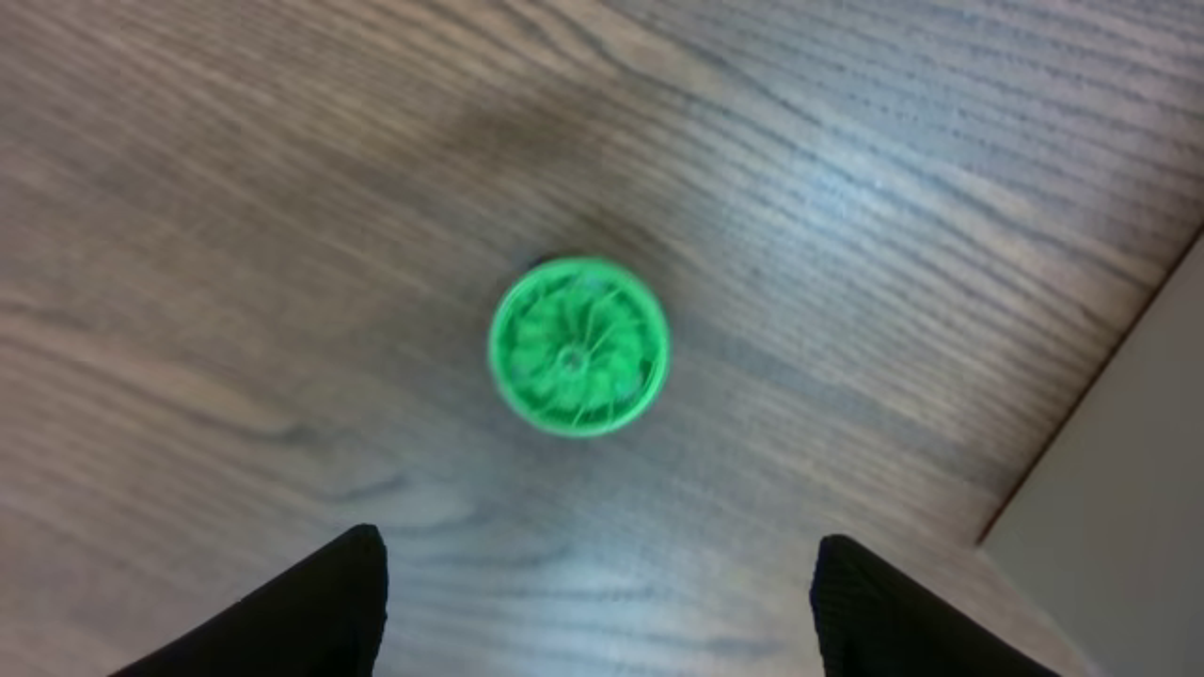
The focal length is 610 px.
Q1. Tell me how wide the green disc seen at column 578, row 335 is. Report lengths in cm. A rough figure will do.
A1. 5 cm

Q2. Camera-to-green disc seen at column 578, row 335 range in cm? A rough figure will do.
A2. 17 cm

